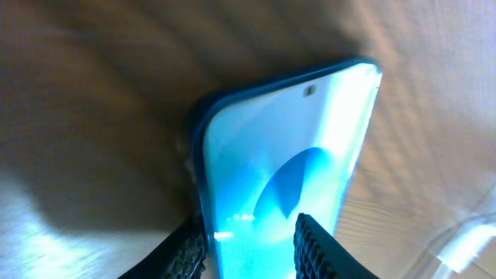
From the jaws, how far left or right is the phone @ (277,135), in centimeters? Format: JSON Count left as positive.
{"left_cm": -1.1}

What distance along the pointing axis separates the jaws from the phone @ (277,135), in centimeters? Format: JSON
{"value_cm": 1.1}

